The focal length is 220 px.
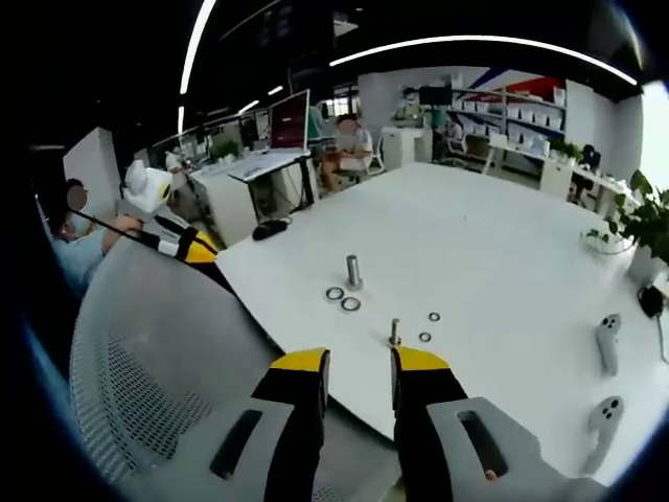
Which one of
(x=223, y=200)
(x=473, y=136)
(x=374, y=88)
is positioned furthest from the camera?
(x=374, y=88)

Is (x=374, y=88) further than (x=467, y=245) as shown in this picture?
Yes

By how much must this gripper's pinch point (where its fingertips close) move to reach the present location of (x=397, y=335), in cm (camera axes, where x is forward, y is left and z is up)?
(16.6, -5.5, -6.1)

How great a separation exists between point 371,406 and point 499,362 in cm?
19.4

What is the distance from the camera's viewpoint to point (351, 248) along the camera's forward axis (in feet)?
1.746

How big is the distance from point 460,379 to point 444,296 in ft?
0.529

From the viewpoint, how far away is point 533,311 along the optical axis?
0.298 metres

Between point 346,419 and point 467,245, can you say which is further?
point 467,245

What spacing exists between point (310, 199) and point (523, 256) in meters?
0.947

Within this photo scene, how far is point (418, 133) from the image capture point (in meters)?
3.665

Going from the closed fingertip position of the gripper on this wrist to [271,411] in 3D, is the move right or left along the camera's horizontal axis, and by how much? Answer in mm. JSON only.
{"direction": "left", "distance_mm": 36}

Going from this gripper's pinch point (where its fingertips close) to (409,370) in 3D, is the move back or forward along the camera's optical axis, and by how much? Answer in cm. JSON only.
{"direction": "back", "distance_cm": 4.5}

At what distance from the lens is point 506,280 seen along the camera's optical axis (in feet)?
1.227

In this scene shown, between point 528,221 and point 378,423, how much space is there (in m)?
0.725

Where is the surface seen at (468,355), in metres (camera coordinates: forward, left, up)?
(0.267, -0.172, -0.150)

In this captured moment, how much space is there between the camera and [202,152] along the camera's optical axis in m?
3.736

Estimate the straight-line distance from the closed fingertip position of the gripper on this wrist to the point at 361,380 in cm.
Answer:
18.0

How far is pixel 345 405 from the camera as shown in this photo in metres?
0.235

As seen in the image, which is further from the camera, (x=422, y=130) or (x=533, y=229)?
(x=422, y=130)

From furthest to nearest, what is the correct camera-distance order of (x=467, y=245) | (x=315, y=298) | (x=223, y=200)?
(x=223, y=200) > (x=467, y=245) > (x=315, y=298)

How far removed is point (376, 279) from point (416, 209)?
348mm

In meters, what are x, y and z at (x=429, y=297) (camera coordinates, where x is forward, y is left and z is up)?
(0.374, -0.139, -0.080)

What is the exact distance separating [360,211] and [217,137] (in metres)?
4.999

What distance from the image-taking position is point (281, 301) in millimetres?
406

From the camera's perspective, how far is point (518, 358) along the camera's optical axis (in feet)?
0.776

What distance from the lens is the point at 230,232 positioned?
2272 millimetres

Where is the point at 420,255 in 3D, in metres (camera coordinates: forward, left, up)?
(0.478, -0.155, -0.007)
